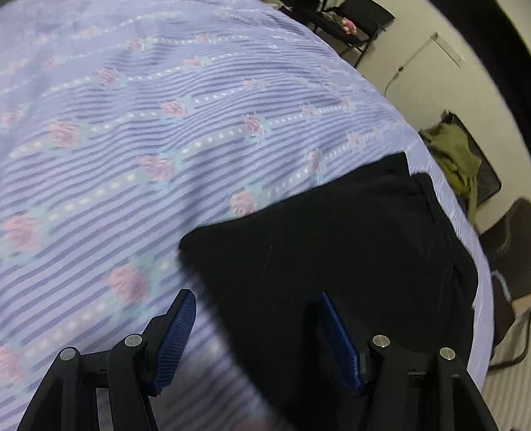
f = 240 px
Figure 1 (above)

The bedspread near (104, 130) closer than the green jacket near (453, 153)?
yes
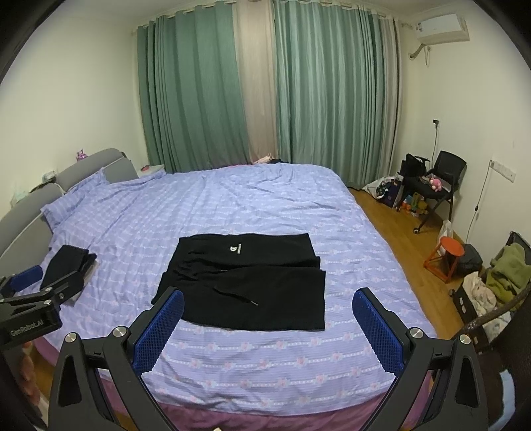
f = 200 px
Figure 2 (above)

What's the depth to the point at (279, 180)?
137 cm
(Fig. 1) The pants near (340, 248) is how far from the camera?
14 cm
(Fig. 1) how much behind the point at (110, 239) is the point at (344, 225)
5 cm
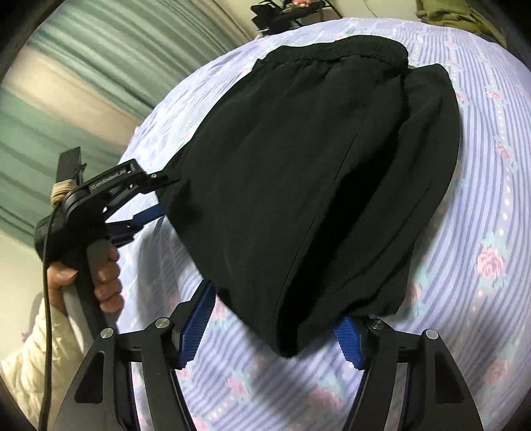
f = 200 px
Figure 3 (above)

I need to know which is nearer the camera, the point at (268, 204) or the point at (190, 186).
the point at (268, 204)
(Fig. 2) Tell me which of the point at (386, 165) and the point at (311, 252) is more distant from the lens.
the point at (386, 165)
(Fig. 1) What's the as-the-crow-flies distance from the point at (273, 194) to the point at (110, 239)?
10 cm
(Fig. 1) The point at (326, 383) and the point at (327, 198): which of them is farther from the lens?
the point at (327, 198)
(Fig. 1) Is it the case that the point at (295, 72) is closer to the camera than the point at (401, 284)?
no
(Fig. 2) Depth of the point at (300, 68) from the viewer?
177 cm
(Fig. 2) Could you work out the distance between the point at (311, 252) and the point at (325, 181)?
80 cm
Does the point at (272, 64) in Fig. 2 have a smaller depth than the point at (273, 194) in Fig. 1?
no
